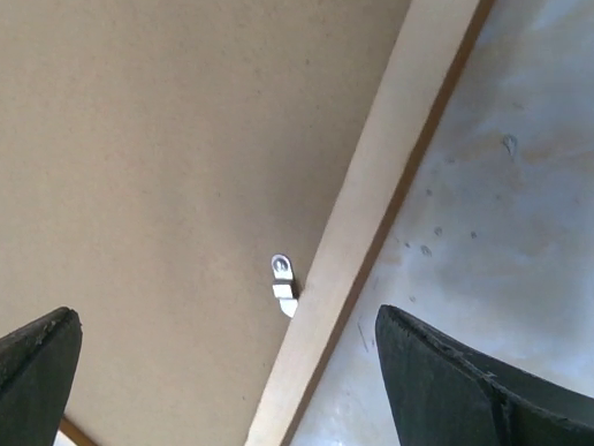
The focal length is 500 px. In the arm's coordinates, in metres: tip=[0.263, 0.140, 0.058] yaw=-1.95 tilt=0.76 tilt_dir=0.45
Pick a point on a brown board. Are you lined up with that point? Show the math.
Brown board: at (89, 122)
Where the gripper would land if lowered vertically: (299, 264)
Gap right in the picture ≈ -0.106 m
Gap up in the picture ≈ 0.042 m
Picture right, in the arm's axes = (cos(yaw), sin(yaw)) = (cos(-1.95), sin(-1.95)) = (-0.370, -0.929)
Picture up, in the arm's axes = (-sin(yaw), cos(yaw)) = (0.929, -0.370)
Move = gap right × picture right + gap up × picture up = -0.106 × (-0.370, -0.929) + 0.042 × (0.929, -0.370) = (0.078, 0.083) m
New position = tip + move = (0.263, 0.140) + (0.078, 0.083) = (0.341, 0.223) m
Length of the move = √(0.078² + 0.083²) = 0.114 m
Lined up (within 0.02 m)? 0.114 ≥ 0.02, so no
